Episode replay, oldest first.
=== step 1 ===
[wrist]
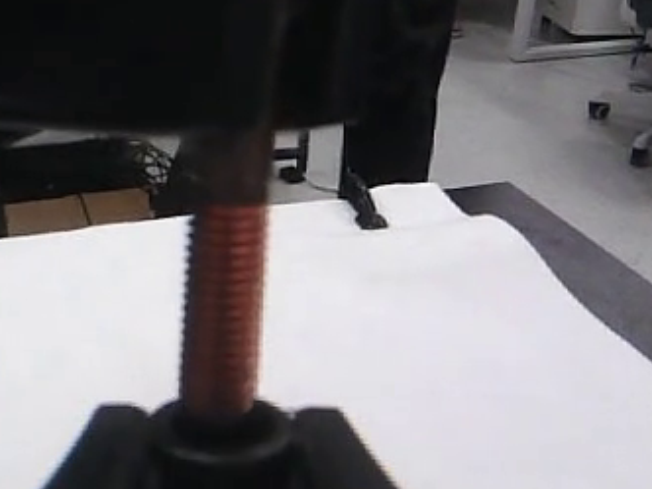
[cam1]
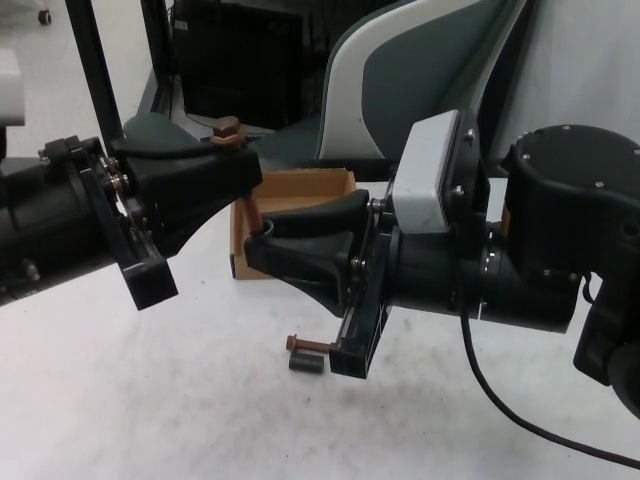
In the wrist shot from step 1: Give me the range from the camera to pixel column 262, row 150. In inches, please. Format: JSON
{"answer_in": 4.0}
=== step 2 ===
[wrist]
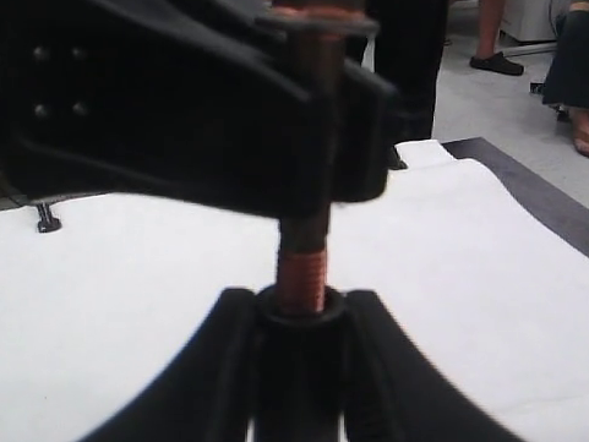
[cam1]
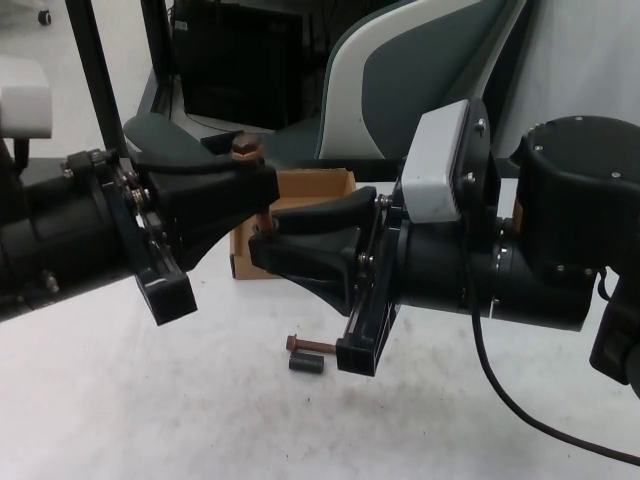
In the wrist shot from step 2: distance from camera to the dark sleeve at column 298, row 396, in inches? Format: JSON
{"answer_in": 4.2}
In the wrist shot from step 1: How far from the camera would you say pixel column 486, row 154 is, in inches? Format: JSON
{"answer_in": 109.6}
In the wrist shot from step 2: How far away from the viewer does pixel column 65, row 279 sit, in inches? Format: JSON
{"answer_in": 22.3}
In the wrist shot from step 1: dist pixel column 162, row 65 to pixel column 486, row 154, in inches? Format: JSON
{"answer_in": 107.8}
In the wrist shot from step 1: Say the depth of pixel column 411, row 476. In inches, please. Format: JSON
{"answer_in": 19.6}
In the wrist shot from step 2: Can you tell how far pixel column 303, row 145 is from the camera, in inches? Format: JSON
{"answer_in": 3.8}
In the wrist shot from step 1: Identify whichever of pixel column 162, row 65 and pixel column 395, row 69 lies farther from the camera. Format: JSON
{"answer": "pixel column 395, row 69"}
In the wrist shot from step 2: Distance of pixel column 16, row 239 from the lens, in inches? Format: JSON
{"answer_in": 24.6}
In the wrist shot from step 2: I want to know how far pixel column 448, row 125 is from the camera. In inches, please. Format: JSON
{"answer_in": 103.7}
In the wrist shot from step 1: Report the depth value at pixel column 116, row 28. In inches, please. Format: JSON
{"answer_in": 3.7}
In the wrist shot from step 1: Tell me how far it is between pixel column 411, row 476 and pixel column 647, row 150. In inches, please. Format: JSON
{"answer_in": 98.2}
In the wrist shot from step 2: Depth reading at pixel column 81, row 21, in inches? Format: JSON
{"answer_in": 4.4}
